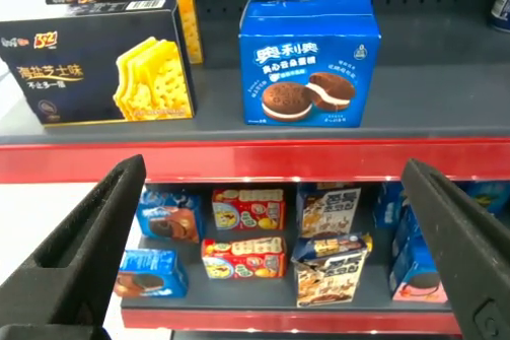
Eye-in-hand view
will need to grip the orange-brown box at (248, 208), how wide is it
Answer in cm.
Answer: 14.7
So how far away from us is the blue cookie box at (158, 263) in this picture (cm)?
Answer: 57.6
From the camera, how far is the orange-brown box at (248, 208) (cm)?
Answer: 68.4
distance the black cracker box at (97, 61) and the blue cookie box at (158, 263)
Answer in cm.
Answer: 37.6
